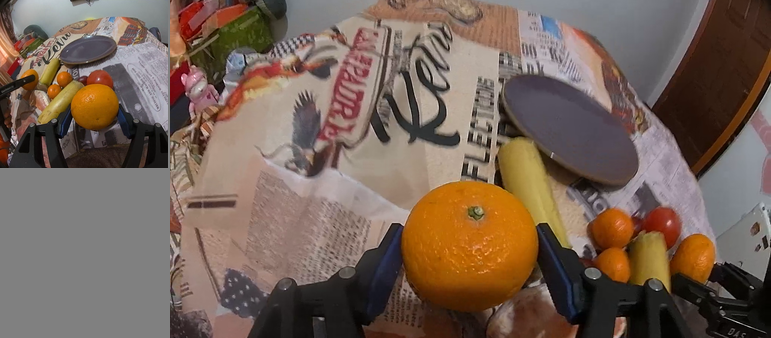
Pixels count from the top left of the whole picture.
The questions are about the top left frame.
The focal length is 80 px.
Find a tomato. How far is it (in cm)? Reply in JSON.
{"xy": [100, 79], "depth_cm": 13.1}
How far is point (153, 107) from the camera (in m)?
0.113
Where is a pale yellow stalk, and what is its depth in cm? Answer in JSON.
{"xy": [60, 102], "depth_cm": 11.9}
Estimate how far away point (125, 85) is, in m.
0.154
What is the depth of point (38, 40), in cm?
108.3
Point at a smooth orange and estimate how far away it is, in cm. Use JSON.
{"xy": [94, 106], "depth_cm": 8.6}
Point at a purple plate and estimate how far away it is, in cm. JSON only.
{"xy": [87, 50], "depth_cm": 25.4}
